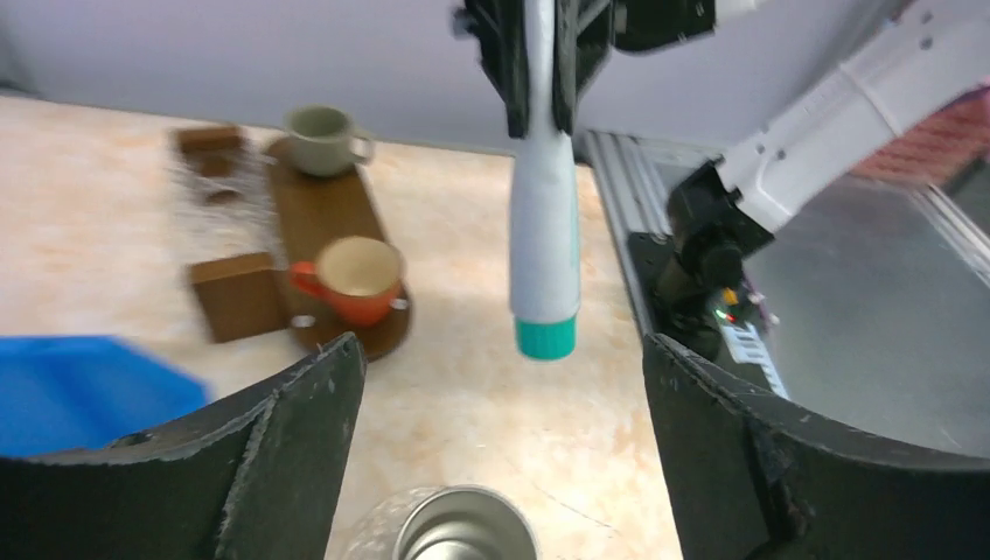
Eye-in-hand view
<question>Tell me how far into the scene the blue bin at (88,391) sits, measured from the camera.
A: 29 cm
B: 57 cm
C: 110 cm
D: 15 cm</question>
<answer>A</answer>
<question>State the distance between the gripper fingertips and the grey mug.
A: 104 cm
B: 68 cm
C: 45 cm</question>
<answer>C</answer>
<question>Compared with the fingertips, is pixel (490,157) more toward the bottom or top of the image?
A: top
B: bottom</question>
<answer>A</answer>
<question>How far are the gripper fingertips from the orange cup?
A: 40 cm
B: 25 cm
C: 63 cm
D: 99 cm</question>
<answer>B</answer>
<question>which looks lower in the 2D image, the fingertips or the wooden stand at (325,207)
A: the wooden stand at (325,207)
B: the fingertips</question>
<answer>B</answer>
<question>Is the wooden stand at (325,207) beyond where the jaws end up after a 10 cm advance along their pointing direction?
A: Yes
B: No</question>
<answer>A</answer>
